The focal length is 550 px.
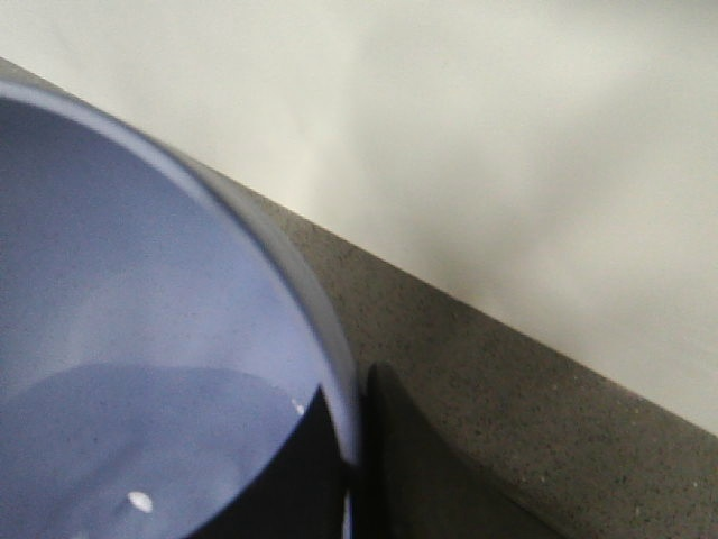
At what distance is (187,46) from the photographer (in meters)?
0.421

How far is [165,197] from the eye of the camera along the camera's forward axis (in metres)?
0.129

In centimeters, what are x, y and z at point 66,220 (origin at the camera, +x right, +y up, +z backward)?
(-7.3, 0.9, -13.7)

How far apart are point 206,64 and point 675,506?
0.426 meters

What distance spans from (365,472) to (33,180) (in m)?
0.102

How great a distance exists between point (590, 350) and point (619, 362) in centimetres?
1.9

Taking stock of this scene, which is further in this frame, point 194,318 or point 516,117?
point 516,117

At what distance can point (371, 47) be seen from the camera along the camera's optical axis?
0.313 m

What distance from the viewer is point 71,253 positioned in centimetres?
14.2

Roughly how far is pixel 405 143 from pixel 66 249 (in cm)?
24.2

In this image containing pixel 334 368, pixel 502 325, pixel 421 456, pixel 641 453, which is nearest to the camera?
pixel 421 456

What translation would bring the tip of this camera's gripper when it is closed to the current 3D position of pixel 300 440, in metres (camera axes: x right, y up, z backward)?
(-0.010, 0.004, 0.033)

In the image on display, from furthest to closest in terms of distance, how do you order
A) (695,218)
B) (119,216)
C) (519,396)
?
(519,396), (695,218), (119,216)

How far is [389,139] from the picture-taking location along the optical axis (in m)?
0.356

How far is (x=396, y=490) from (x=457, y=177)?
28.6 cm

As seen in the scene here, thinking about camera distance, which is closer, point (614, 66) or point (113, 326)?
point (113, 326)

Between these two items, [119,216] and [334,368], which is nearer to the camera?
[334,368]

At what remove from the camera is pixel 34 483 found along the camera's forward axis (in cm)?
14.8

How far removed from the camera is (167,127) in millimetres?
535

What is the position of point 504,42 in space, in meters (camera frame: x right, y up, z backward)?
(0.067, 0.102, -0.261)

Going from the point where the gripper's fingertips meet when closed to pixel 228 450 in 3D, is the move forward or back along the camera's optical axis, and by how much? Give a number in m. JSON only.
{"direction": "forward", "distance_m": 0.028}

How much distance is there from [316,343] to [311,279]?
1.7 centimetres

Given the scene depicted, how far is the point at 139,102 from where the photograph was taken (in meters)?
0.534

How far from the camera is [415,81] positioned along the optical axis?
0.310m

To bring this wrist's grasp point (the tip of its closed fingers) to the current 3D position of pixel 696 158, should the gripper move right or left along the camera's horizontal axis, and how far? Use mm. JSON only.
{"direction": "right", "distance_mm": 145}

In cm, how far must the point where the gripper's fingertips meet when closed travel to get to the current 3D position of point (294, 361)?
2.6

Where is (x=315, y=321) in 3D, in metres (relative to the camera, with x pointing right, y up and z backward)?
(-0.009, -0.012, -0.099)
